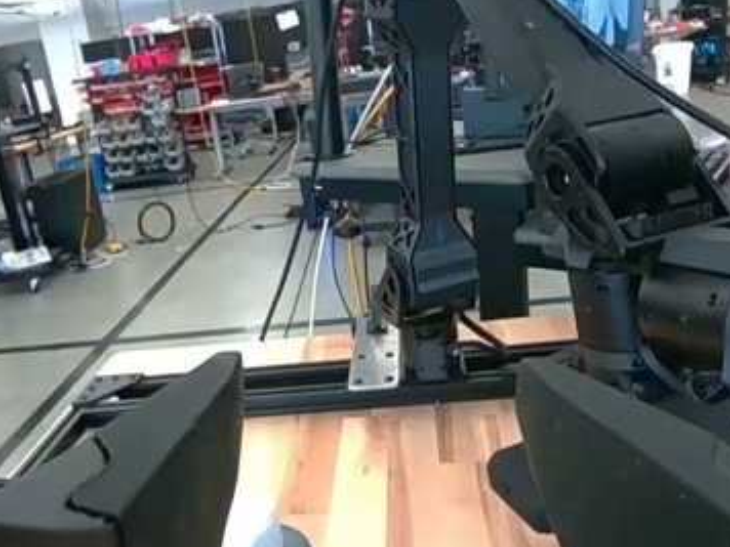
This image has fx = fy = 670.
Work out whether the surface at (612, 76) or the surface at (142, 242) is the more distant one. Answer: the surface at (142, 242)
Distance from camera to the surface at (9, 68): does it exceed 9 m? Answer: no
Between the surface at (220, 529) and the surface at (612, 76), how far is it in m? Answer: around 0.36 m
Is the camera closer to the surface at (220, 529) than to the surface at (495, 169)? Answer: yes
Check: the surface at (679, 11) nearer than 2 m to camera? Answer: no
Find the distance between the surface at (124, 248) and the camera. Give it in m. Answer: around 4.34 m
